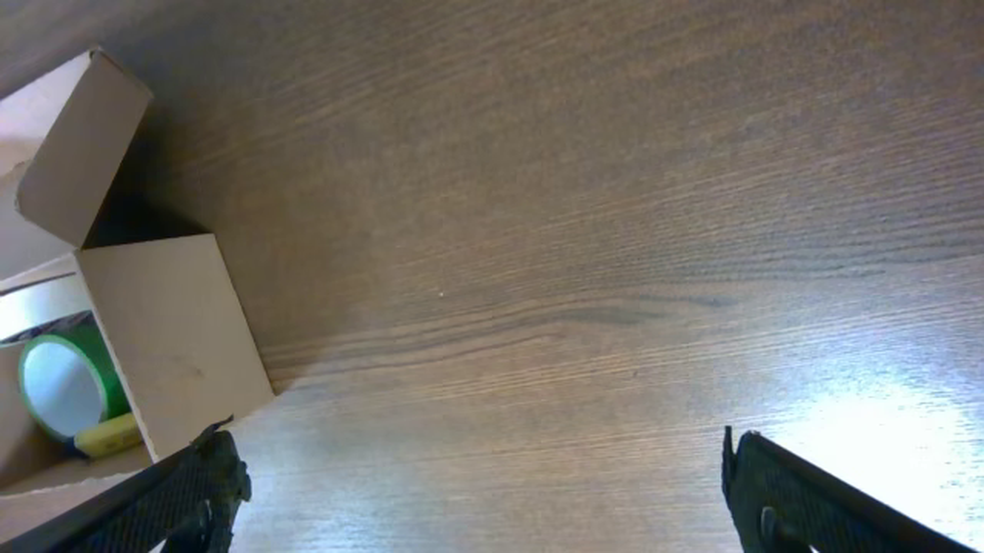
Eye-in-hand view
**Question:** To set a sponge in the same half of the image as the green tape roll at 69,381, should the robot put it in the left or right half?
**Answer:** Left

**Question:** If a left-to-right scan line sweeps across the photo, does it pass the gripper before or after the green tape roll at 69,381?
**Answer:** After

